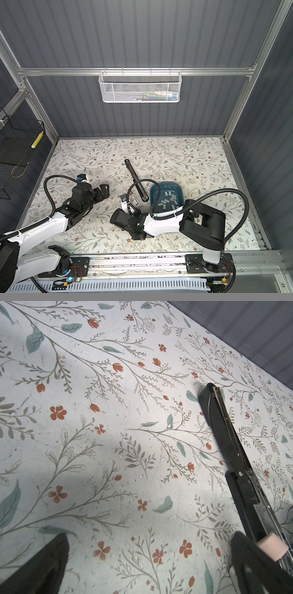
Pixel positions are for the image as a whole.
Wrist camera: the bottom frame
The black stapler at (242, 478) is positioned to the gripper's right.
Projected onto the approach axis, the distance from the fingertips to the black stapler at (242, 478) comes to 13 centimetres.
